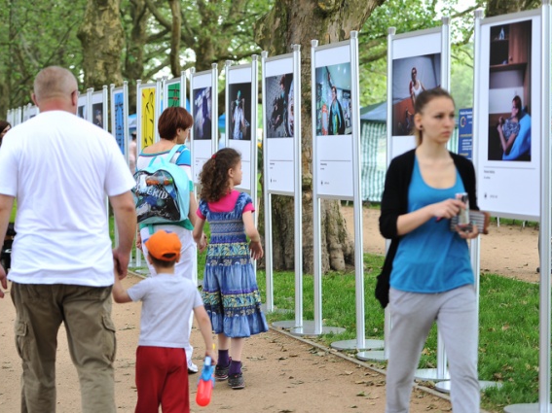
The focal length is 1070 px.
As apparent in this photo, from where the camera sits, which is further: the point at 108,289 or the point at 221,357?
the point at 221,357

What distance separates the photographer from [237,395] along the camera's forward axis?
23.6ft

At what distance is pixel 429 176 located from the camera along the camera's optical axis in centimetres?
493

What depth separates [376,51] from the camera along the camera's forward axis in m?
30.8

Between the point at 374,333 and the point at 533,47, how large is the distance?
398cm

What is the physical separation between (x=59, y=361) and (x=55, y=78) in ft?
12.9

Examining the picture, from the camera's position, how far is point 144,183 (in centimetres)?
749

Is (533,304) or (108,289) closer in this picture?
(108,289)

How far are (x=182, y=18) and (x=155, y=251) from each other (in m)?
27.3

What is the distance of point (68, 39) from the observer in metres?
40.7

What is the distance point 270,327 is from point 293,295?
203 cm

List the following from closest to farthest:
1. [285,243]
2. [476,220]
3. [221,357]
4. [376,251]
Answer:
[476,220] < [221,357] < [285,243] < [376,251]

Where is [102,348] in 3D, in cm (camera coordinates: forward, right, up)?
(503, -81, -67)

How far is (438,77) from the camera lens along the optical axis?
7.29 meters

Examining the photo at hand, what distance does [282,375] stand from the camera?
779 cm

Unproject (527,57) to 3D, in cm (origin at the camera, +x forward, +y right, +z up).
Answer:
(611, 143, 85)

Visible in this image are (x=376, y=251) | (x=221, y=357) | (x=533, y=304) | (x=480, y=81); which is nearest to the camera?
(x=480, y=81)

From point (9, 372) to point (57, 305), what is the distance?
11.1ft

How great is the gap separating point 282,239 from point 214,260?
249 inches

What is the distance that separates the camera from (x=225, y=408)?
6.80 m

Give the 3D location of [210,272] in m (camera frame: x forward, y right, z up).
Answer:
(7.59, -0.46, -0.47)

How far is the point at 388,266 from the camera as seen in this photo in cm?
515
